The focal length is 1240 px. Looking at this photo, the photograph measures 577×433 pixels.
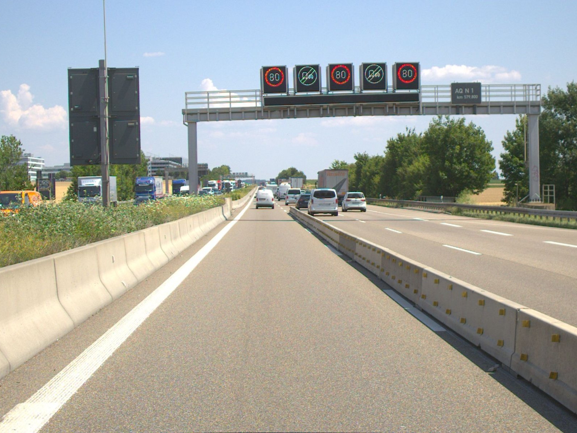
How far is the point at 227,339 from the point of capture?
13178 mm

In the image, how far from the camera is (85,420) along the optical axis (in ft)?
27.5

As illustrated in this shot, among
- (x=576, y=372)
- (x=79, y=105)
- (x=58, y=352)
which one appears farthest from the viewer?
(x=79, y=105)

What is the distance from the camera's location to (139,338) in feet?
43.3

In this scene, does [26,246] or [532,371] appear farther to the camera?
[26,246]

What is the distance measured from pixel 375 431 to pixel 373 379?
217 centimetres

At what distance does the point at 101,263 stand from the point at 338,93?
55.2 meters

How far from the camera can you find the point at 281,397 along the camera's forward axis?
30.6 feet

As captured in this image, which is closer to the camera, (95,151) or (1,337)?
(1,337)

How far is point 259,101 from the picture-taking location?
238ft

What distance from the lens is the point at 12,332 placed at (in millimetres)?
10860

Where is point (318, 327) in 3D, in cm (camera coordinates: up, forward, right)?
(-127, 1428, 35)

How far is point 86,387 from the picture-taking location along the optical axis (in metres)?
9.77

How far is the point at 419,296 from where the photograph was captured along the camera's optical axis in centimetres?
1758

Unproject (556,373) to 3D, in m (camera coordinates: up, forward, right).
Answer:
(-1.17, 9.33, 2.02)

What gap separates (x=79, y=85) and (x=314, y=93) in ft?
132

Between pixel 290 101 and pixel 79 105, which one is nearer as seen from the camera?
pixel 79 105

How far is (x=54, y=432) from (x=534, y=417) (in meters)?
3.27

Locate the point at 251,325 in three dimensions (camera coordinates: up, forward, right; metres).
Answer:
(-1.27, 14.57, -0.44)

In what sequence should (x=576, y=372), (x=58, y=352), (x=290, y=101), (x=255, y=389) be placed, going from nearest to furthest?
(x=576, y=372) < (x=255, y=389) < (x=58, y=352) < (x=290, y=101)

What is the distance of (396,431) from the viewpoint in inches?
320

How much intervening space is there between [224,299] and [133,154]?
14.2 m

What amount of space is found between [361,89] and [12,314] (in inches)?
2404
